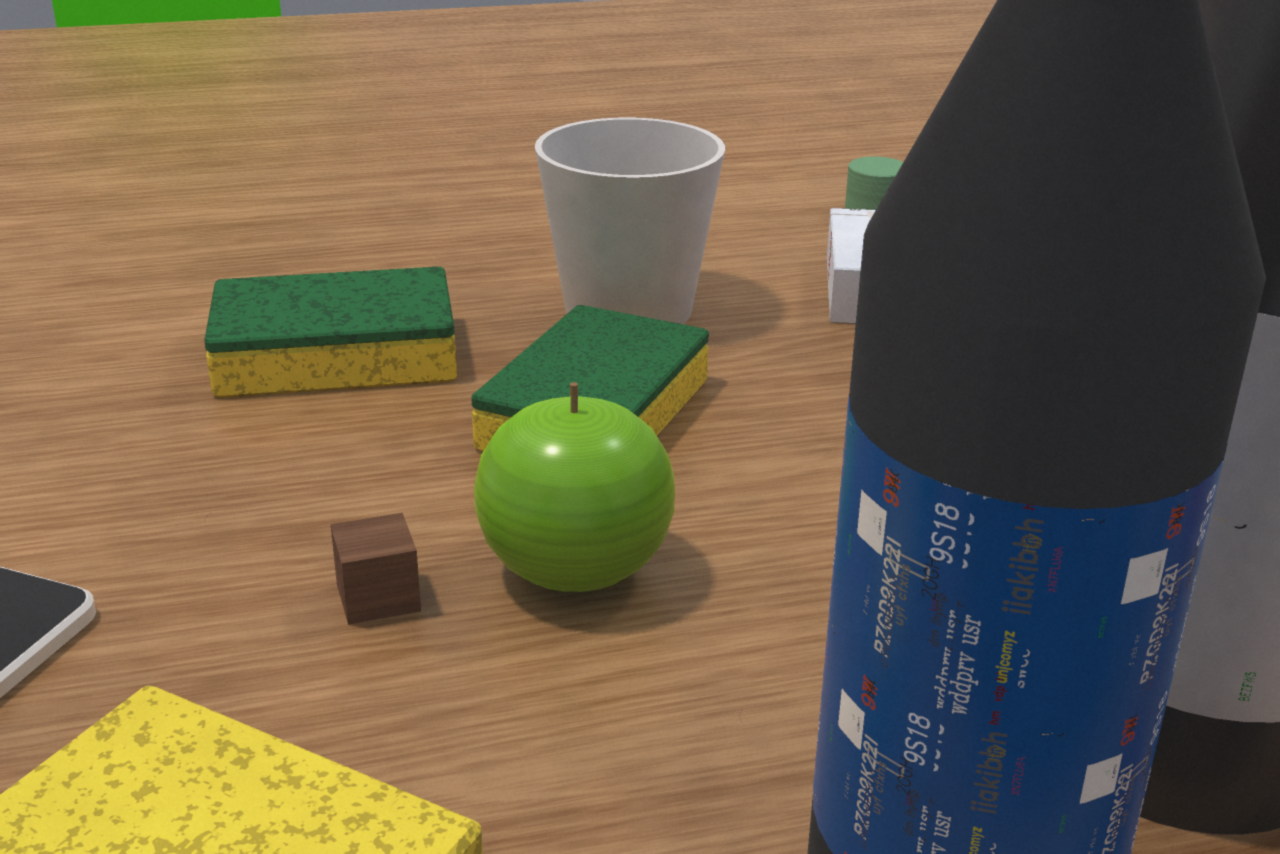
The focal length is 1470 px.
proximity winner the sponge @ (601, 367) vs the cube @ (376, 568) ... cube
farther object (pixel (120, 597) | pixel (473, 310)) ... pixel (473, 310)
estimated depth of pixel (583, 518) (inches) ... 18.4
sensor-to-cup @ (630, 218) distance (inches) ... 25.4
